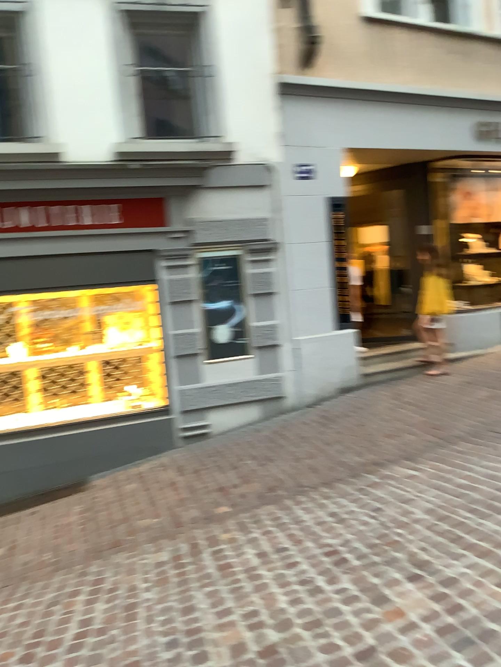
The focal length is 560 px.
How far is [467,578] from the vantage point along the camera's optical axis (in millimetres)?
2535

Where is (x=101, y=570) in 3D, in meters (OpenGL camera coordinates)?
(-0.90, -1.49, -3.40)

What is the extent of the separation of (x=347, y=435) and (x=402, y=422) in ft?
1.78

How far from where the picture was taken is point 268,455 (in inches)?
182

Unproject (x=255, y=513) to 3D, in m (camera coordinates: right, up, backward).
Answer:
(0.04, -1.25, -3.72)

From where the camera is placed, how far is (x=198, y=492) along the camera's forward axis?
165 inches

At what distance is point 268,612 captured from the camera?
2.56 meters

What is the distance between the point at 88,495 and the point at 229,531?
1501 millimetres

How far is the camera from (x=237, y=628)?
2.51 m

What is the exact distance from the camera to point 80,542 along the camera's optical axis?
3855 mm

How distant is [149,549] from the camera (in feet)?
11.6

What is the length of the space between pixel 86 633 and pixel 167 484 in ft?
5.48

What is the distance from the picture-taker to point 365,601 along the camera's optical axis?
2498 millimetres

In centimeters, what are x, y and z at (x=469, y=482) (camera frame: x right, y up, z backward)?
(137, -97, -346)

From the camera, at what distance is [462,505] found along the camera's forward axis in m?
3.20
